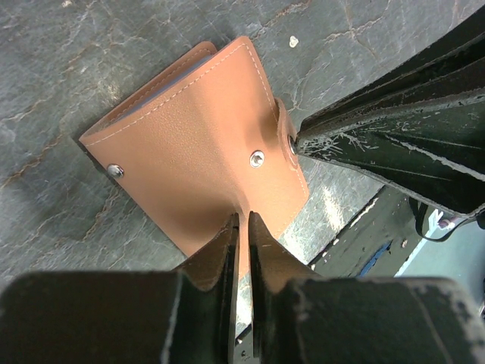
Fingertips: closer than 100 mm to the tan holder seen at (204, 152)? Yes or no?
Yes
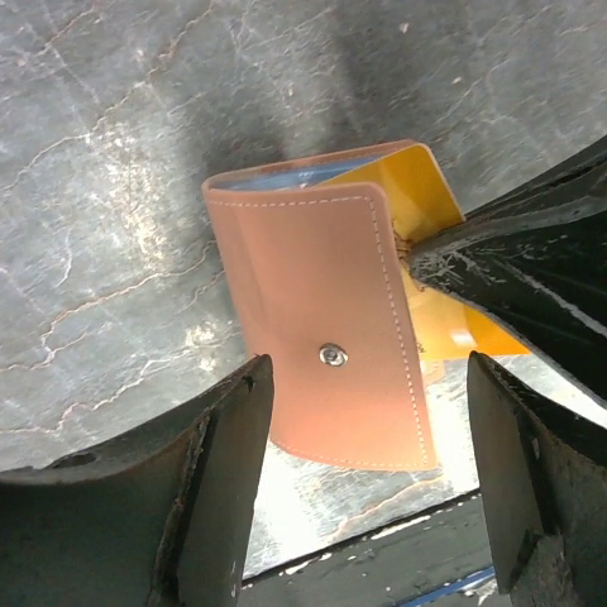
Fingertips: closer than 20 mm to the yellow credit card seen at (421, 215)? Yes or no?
No
